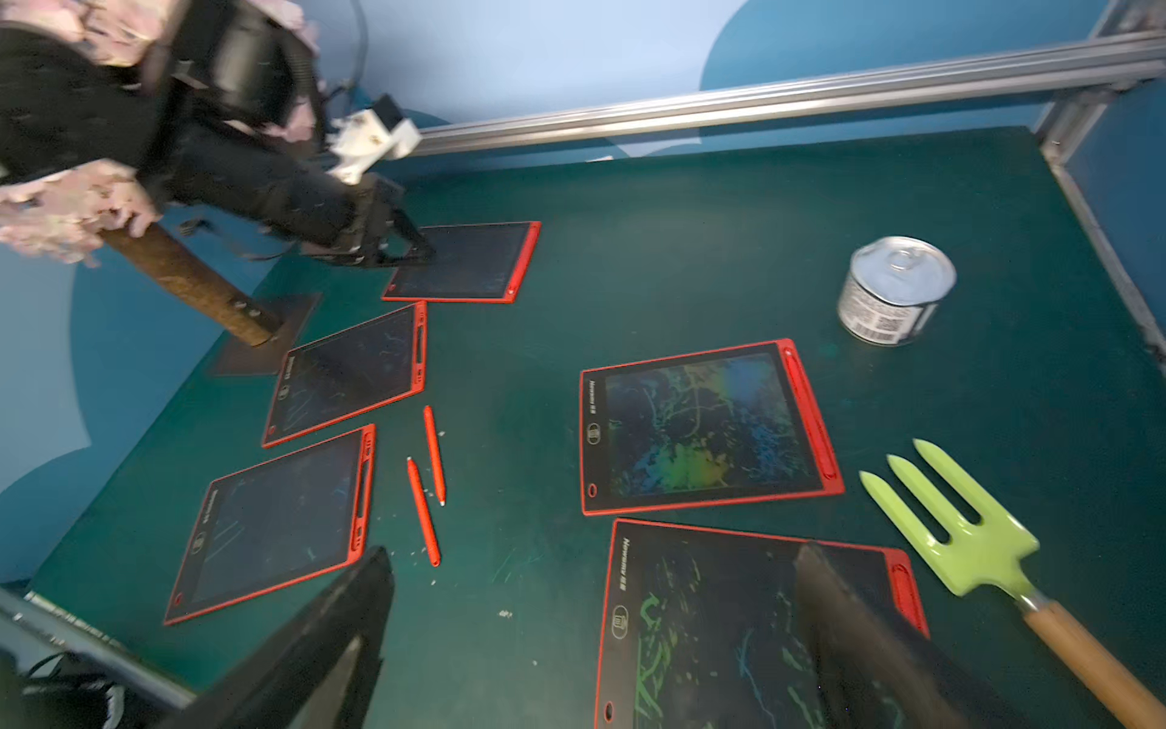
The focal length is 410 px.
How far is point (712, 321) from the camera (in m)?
0.463
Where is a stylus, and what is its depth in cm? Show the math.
Pixel: (415, 474)
Opposite edges: (409, 457), (437, 565)
Apparent span = √((437 − 409)² + (565 − 457)²) = 112 px
Actual span ≈ 11.4 cm
Depth = focal length × actual span / apparent span = 410 × 11.4 / 112 = 41.7 cm
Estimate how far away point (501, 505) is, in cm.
40.7
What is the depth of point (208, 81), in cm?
25.1
